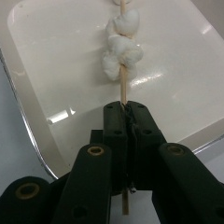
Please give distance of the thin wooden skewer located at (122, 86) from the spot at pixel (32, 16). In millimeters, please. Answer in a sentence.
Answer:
That's roughly 85 mm.
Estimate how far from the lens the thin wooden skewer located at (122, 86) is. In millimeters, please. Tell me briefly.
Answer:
Somewhere near 112 mm.
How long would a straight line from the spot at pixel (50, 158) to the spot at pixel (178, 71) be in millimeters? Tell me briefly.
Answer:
About 96 mm, straight-line.
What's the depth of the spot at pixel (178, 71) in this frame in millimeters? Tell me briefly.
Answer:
135 mm or so.
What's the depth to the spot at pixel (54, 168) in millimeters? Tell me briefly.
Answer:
About 101 mm from the camera.
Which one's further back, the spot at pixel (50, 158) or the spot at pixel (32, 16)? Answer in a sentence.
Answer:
The spot at pixel (32, 16) lies farther out.
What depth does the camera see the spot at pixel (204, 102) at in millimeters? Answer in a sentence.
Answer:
It's 128 mm away.
